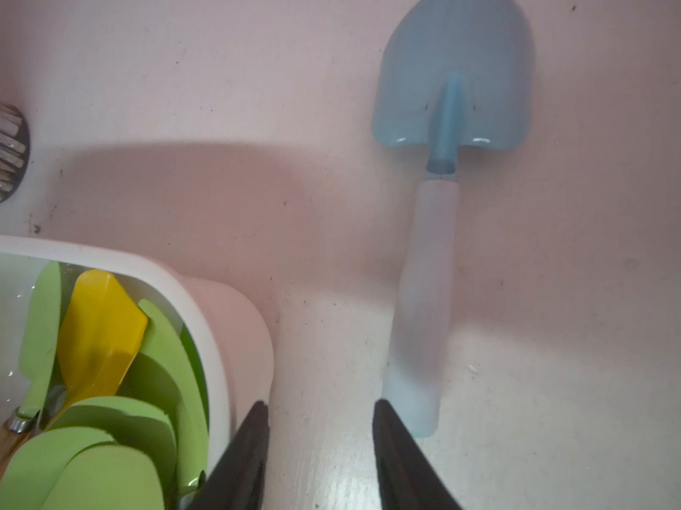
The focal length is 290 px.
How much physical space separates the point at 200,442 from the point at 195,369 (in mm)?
35

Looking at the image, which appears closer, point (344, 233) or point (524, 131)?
point (524, 131)

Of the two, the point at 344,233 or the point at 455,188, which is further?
the point at 344,233

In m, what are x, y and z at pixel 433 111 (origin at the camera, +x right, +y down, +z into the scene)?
(0.041, -0.060, 0.130)

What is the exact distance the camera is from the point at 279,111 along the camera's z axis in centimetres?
17.0

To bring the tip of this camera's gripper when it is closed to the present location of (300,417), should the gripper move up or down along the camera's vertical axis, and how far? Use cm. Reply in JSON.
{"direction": "down", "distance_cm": 3.3}

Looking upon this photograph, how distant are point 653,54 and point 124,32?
1.020 ft

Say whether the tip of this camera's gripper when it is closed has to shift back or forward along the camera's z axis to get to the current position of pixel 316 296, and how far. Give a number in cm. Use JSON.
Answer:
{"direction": "forward", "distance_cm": 6.2}

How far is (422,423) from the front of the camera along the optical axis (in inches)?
4.92

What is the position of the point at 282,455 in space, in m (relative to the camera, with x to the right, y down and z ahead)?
(-0.033, 0.104, 0.157)

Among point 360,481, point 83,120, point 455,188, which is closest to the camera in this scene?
point 455,188

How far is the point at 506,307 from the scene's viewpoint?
0.137 meters

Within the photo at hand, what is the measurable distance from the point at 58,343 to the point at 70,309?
2.4 centimetres

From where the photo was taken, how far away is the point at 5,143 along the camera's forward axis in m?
0.204

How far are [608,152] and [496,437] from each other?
0.417 ft

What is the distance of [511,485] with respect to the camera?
133mm

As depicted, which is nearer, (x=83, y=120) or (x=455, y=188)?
(x=455, y=188)

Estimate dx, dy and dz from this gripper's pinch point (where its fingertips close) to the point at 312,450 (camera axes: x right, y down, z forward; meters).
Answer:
(-0.010, 0.048, 0.059)

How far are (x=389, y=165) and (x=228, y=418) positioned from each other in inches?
5.06

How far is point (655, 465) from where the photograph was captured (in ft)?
0.403

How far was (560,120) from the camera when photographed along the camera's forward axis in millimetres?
136

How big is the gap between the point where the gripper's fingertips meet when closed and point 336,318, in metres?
0.062

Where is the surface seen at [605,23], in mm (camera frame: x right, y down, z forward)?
(116, -95, 134)

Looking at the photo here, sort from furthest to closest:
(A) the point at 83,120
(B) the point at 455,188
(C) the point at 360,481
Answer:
(A) the point at 83,120, (C) the point at 360,481, (B) the point at 455,188

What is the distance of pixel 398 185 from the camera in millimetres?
151

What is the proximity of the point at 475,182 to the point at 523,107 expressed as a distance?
3.3 centimetres

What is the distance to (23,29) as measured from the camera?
229 mm
